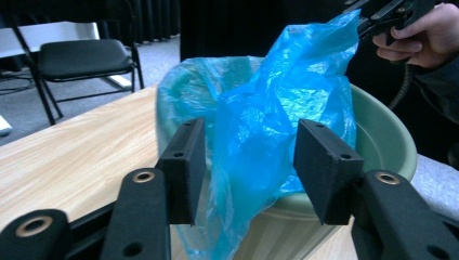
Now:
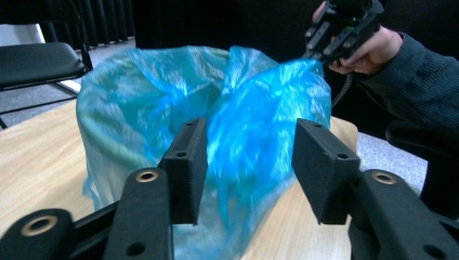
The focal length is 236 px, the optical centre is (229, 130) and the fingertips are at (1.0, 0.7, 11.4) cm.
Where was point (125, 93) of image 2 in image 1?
[190, 102]
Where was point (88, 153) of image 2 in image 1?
[161, 147]
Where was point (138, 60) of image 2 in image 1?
[202, 69]
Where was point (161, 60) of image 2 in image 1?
[223, 70]
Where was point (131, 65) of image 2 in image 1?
[196, 74]
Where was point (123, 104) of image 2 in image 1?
[190, 113]
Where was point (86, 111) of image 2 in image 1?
[166, 117]
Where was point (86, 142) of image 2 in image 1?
[161, 140]
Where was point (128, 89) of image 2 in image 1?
[193, 98]
